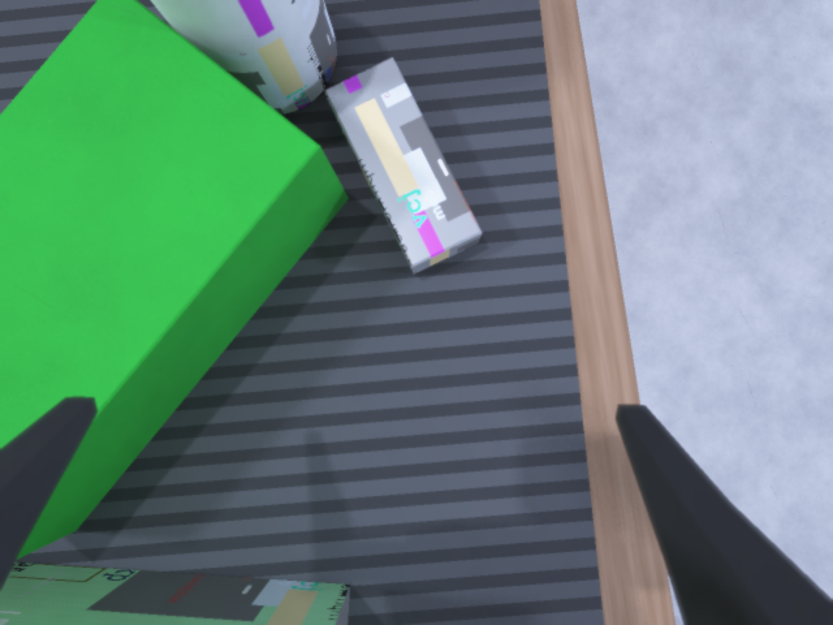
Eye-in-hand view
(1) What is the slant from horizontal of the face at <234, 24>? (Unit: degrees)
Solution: 90 deg
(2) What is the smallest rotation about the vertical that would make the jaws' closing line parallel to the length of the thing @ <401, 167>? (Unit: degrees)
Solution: 63 deg
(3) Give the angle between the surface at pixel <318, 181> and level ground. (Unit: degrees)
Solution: 90 deg
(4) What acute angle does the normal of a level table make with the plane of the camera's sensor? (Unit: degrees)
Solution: 86 deg
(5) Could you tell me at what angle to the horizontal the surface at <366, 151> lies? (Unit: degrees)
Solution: 0 deg
